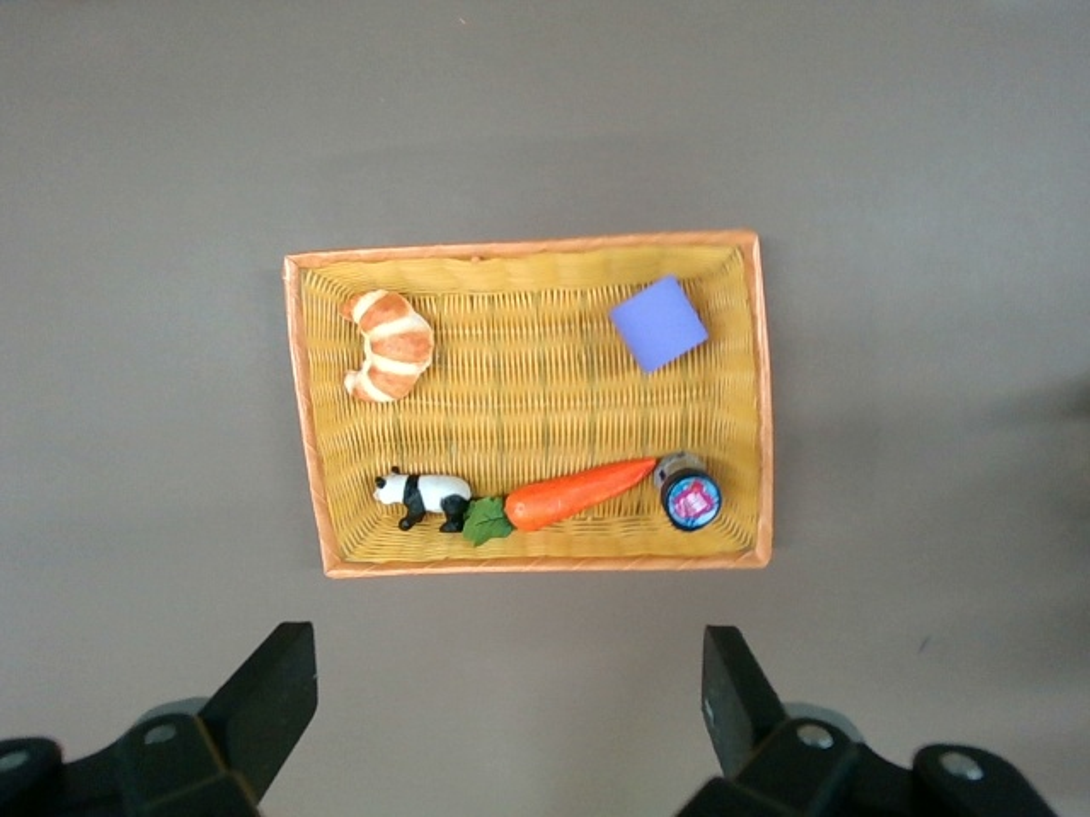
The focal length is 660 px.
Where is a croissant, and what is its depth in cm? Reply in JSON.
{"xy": [390, 346], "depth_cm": 56.7}
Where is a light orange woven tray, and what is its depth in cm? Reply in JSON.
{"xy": [528, 254], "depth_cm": 54.8}
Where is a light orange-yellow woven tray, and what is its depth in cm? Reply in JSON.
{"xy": [528, 555], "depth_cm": 59.3}
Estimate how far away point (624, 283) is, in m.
0.592
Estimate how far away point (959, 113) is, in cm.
57.0
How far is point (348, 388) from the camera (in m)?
0.600
